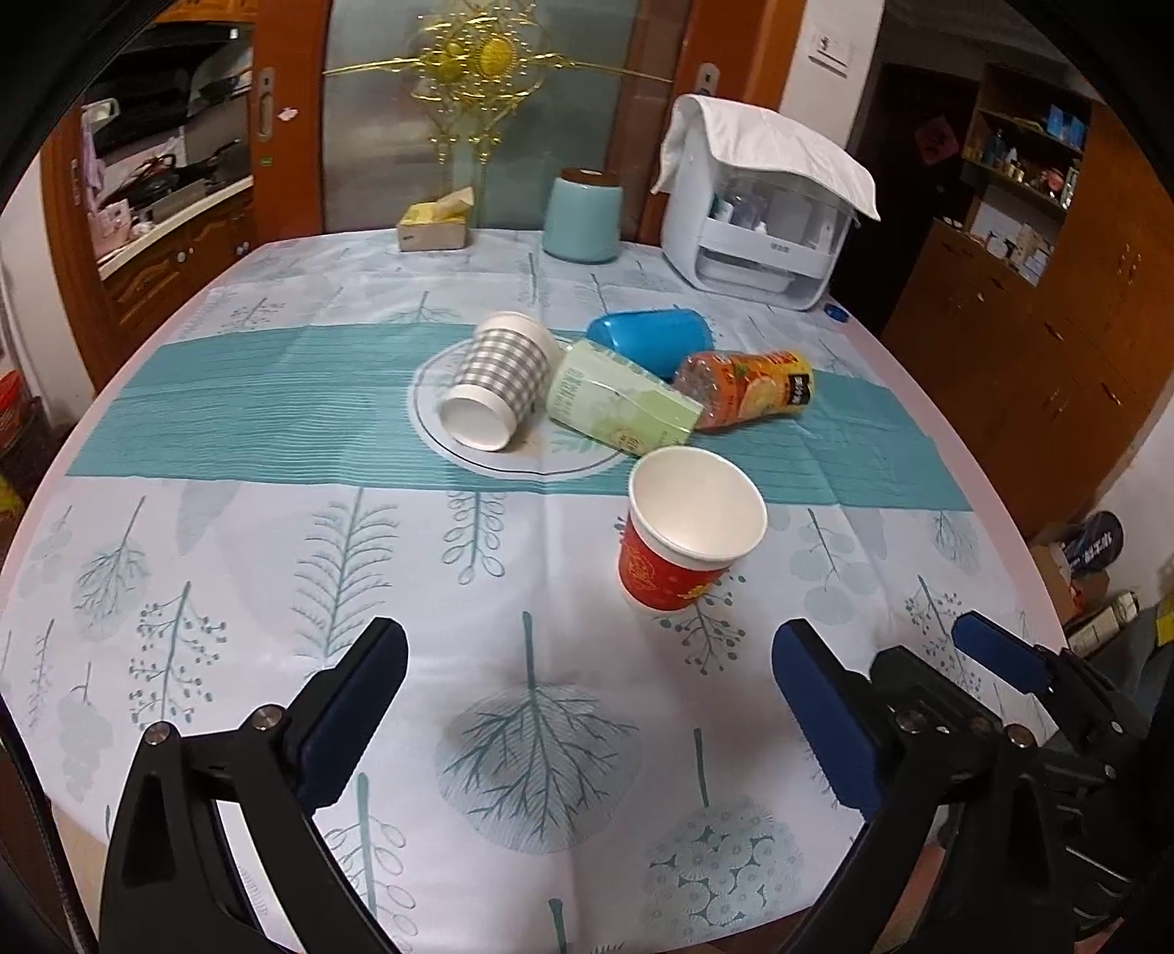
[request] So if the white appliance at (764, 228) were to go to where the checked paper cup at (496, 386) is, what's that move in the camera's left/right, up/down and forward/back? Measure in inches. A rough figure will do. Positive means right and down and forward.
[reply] -12, +12, -9
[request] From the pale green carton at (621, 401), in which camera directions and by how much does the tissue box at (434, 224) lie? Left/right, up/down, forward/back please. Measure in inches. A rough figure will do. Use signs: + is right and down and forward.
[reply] -10, -13, +10
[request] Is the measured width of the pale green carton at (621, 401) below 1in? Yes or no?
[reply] no
